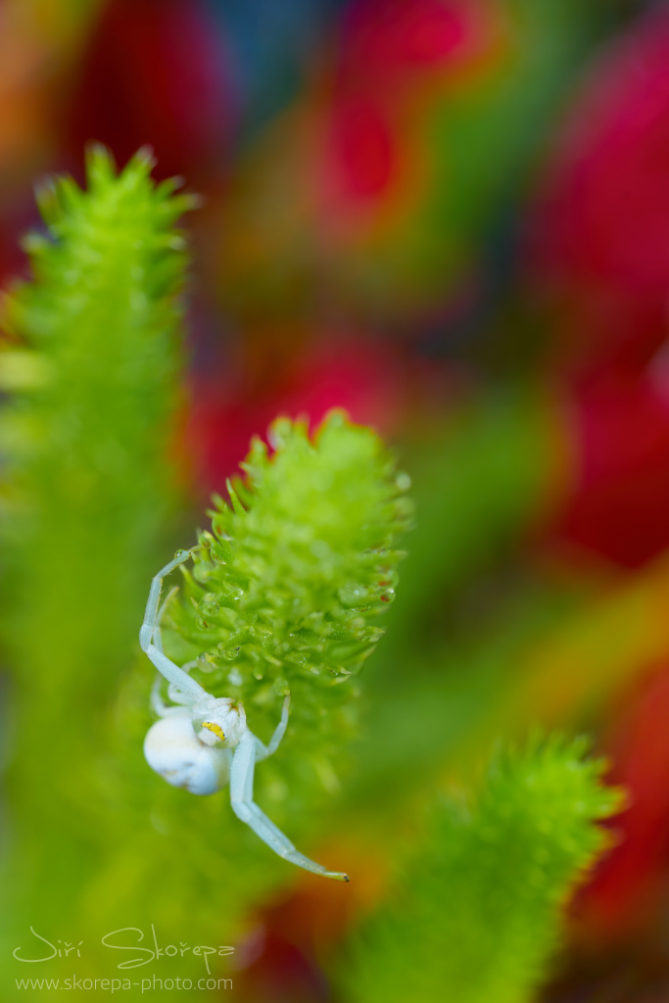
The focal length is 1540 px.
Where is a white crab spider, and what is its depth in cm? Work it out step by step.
Position in the image: (209, 738)
Endpoints: (149, 593), (323, 876)
Size in pixels = sqrt((323 - 149)^2 + (876 - 593)^2) = 332 px
Actual size ≈ 1.8 cm
Depth = focal length * actual size / size in pixels = 1540 * 1.8 / 332 = 8.3 cm
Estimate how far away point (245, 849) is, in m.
0.092
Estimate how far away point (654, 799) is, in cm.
10.9
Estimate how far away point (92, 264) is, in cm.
9.3
